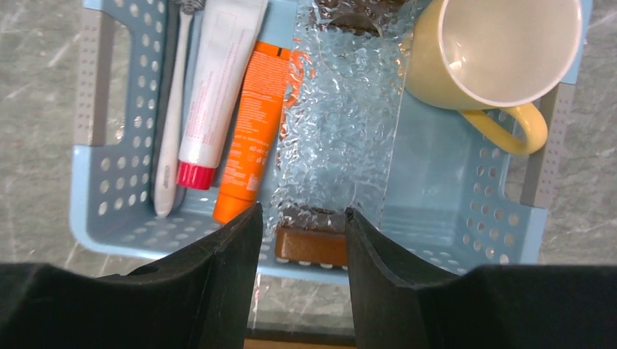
### Please report the distance between the fingertips and the yellow mug.
A. 0.831m
B. 0.184m
C. 0.503m
D. 0.304m
B

### How far off is the toothbrush from the hand's fingertips?
A. 0.095m
B. 0.259m
C. 0.157m
C

### Find the left/right offset of the brown block relative to the tips of the gripper.
Right: 0.005m.

### Should the TCP slide left or right to align with the red cap?
A. right
B. left
B

### whats the distance to the light-blue basket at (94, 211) from the gripper fingers
A. 0.142m
B. 0.036m
C. 0.281m
D. 0.071m
A

### Is the orange toothpaste located on the left relative to the gripper in this image?
A. Yes
B. No
A

